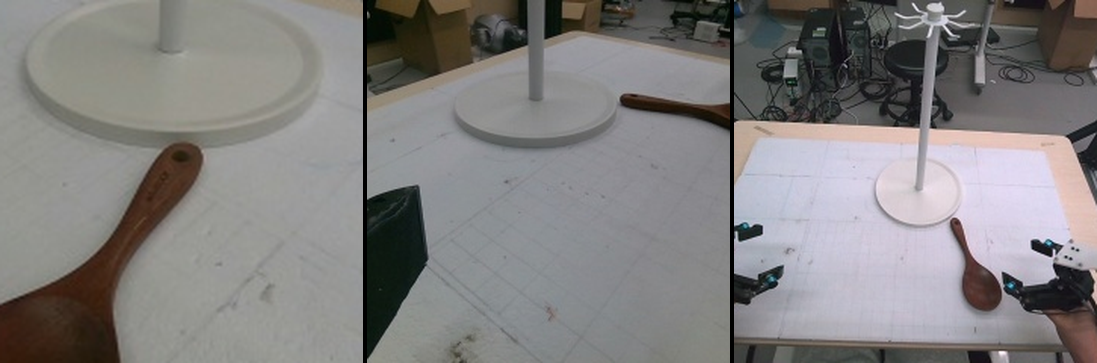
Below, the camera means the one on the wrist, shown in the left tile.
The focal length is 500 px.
From the camera's point of view, is the spoon at <49, 361> or the surface at <73, 169> farther away? Tell me briefly.
The more distant is the surface at <73, 169>.

How far away does the surface at <241, 320> sit from the point where this was shot? Roughly is fine. Tell me briefly.
Its depth is about 21 cm.

From this vantage point, how far off is the surface at <40, 179>? Roughly is fine. Tell me briefly.
Around 27 cm.

How much distance separates the camera from the surface at <223, 70>? Roughly is fine. Tell me briefly.
Roughly 35 cm.

The surface at <86, 204> or the surface at <116, 241>, farther from camera? Tell me briefly.
The surface at <86, 204> is further away.

Report the depth value at the surface at <318, 262>. Roughly is fine. Tell me briefly.
It's roughly 24 cm from the lens.

